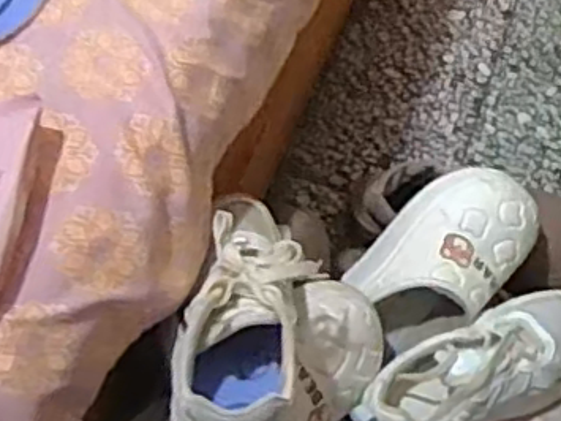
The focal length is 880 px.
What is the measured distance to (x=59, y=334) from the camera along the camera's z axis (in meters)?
0.562

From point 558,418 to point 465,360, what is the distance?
0.130 metres

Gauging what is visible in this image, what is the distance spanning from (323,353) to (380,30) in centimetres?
52.1

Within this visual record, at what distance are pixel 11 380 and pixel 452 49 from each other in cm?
72.9

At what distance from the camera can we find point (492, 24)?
1100mm

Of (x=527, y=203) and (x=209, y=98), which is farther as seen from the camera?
(x=527, y=203)

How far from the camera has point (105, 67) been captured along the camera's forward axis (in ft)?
2.050

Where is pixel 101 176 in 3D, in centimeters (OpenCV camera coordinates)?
(-11.7, -2.3, 59.7)

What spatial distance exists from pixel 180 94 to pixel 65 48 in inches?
3.43

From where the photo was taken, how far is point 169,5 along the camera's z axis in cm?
64.3

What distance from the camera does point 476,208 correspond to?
816mm

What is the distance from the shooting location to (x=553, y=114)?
1034 millimetres

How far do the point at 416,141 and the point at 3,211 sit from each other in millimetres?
592

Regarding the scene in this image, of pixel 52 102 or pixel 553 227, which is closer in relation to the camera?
pixel 52 102

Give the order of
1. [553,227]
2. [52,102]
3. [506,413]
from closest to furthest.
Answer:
[52,102], [506,413], [553,227]

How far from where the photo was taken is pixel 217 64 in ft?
2.106

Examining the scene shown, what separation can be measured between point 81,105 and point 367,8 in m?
0.596

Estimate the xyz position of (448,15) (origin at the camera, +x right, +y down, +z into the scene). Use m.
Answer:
(0.217, -0.253, 1.118)

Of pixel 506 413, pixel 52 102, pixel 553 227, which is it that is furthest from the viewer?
pixel 553 227

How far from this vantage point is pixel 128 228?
0.594m

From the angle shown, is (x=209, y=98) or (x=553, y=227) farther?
(x=553, y=227)

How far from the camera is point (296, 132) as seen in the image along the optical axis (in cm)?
103.7

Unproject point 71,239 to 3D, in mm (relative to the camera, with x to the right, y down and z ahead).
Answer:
(-132, 18, 577)
